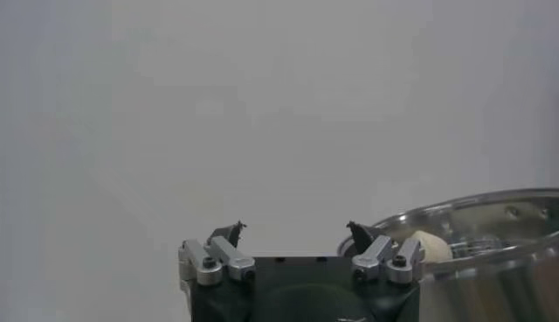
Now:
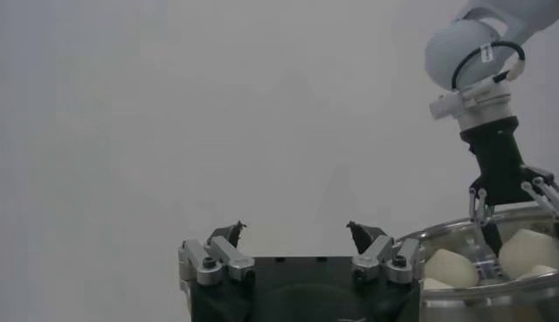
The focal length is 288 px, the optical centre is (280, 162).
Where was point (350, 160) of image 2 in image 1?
[335, 146]
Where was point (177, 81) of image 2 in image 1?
[163, 63]
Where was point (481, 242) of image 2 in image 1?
[455, 227]
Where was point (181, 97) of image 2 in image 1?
[166, 79]
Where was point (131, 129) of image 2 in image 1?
[115, 111]
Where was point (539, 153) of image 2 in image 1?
[516, 142]
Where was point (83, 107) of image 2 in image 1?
[64, 86]
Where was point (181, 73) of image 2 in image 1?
[166, 54]
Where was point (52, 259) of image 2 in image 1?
[34, 241]
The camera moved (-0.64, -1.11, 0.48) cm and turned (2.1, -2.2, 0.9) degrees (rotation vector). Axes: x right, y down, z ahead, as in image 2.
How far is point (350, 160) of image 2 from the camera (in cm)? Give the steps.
Match in image 1: (335, 146)
Lens distortion: small
Corrected for the turn = (335, 146) rotated by (-2.1, 2.2, -0.9) degrees = (346, 156)
Disparity in x = 346 - 350 = -4 px, too small to triangulate
Estimated depth: about 65.0 cm
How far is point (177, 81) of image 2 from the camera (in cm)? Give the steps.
Match in image 1: (163, 63)
Lens distortion: small
Corrected for the turn = (163, 63) rotated by (-2.1, 2.2, -0.9) degrees = (176, 78)
Disparity in y = 78 - 81 = -3 px, too small to triangulate
Estimated depth: about 64.6 cm
